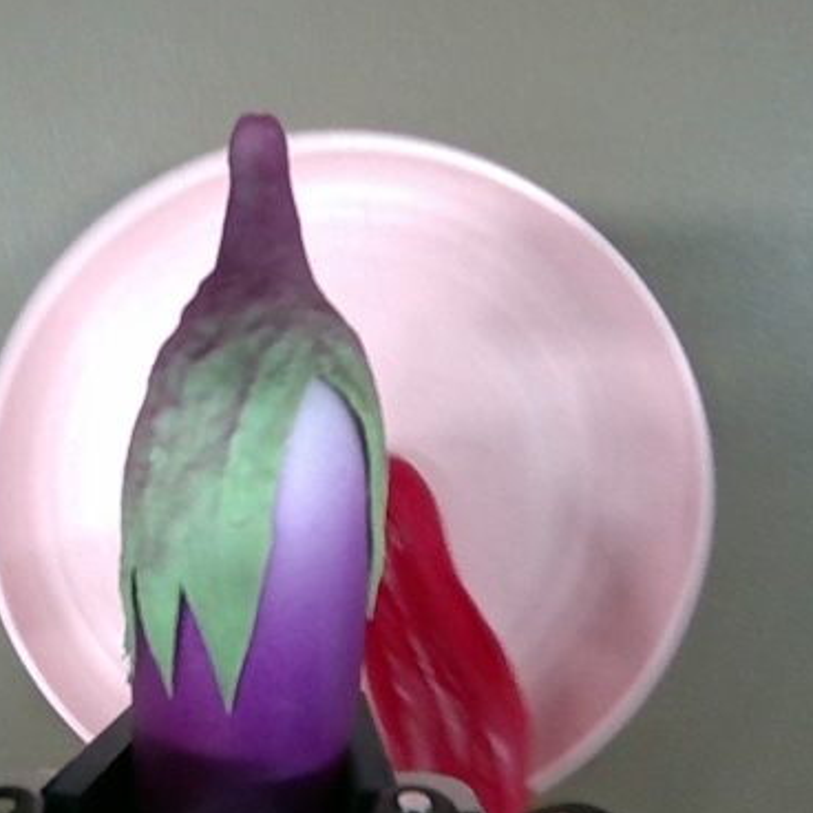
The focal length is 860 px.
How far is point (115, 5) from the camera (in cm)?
23.7
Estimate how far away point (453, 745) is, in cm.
22.7
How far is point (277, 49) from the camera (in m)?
0.239
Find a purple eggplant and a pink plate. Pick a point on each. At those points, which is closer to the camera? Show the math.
Purple eggplant: at (257, 458), depth ≈ 10.0 cm
Pink plate: at (542, 400), depth ≈ 24.7 cm
Compare the depths: 10.0 < 24.7
Answer: purple eggplant
